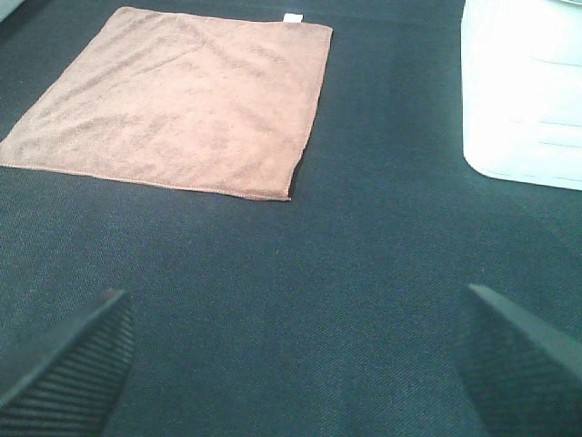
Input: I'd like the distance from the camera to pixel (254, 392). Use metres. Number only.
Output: 0.339
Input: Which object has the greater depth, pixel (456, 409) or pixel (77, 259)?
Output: pixel (77, 259)
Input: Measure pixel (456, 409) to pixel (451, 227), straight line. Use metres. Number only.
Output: 0.164
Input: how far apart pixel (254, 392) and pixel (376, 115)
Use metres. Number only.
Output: 0.336
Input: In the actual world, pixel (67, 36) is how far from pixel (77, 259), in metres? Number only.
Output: 0.381
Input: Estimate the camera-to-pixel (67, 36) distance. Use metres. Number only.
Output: 0.640
